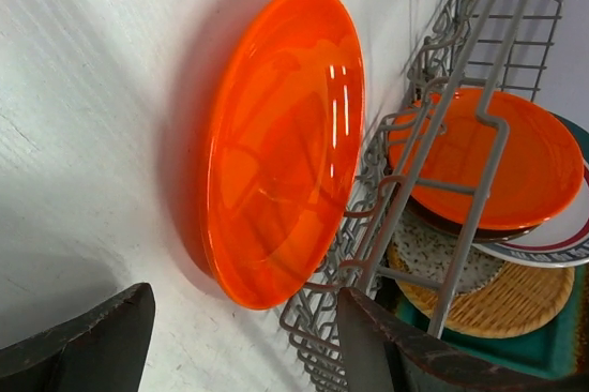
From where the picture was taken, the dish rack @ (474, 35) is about 261 mm away.
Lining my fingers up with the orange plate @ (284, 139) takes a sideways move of 18 mm right.
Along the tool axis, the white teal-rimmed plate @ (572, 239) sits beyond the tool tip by 167 mm.
